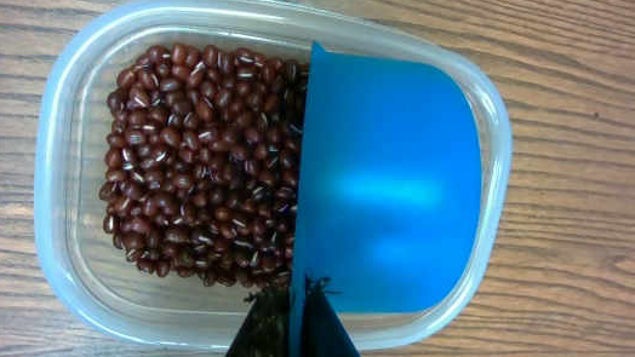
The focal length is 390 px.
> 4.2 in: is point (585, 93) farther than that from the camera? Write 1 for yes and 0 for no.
1
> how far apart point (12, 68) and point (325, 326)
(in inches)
7.1 in
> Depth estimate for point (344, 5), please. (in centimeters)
19.4 cm
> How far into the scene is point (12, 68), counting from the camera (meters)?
0.164 m
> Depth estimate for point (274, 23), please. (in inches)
4.7 in
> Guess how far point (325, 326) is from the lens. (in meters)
0.073 m
